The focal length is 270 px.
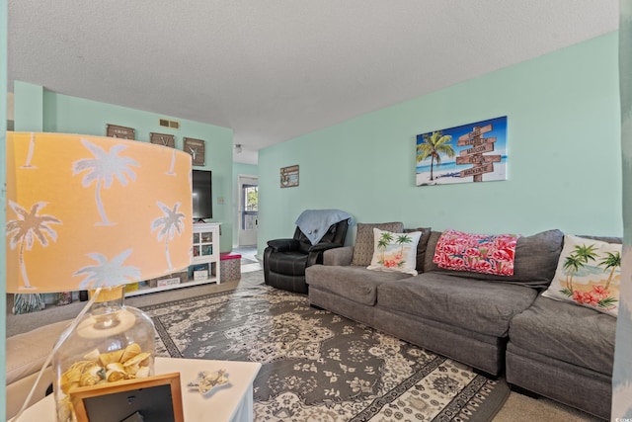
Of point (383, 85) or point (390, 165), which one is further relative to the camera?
point (390, 165)

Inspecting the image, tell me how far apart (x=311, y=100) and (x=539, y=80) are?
2.16 meters

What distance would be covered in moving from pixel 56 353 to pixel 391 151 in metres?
3.28

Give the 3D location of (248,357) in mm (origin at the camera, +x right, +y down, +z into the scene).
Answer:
(-464, 1003, 1856)

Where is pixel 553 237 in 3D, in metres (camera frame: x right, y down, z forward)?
(1.76, 0.20, 2.00)

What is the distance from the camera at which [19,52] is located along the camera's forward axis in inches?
87.7

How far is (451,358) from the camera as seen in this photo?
1798 mm

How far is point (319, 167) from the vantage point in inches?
171

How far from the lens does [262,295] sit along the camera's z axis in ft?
10.4

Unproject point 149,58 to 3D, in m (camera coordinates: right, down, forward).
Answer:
(-1.45, -1.32, 2.35)

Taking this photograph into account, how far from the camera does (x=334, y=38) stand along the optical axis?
2.06 metres

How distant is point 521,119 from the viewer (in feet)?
7.78

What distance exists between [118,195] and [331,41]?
213 centimetres

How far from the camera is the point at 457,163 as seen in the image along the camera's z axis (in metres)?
2.73

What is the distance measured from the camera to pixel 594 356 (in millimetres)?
1243

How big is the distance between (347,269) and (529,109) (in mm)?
2119

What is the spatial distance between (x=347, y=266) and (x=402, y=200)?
1.06 m

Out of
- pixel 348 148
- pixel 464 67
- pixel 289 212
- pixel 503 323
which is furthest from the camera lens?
pixel 289 212

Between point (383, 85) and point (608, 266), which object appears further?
point (383, 85)

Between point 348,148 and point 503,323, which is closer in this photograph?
point 503,323

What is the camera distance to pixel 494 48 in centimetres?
218

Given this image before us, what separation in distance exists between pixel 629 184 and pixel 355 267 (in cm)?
245

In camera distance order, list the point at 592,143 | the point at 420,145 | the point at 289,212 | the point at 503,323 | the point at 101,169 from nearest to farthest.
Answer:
the point at 101,169
the point at 503,323
the point at 592,143
the point at 420,145
the point at 289,212
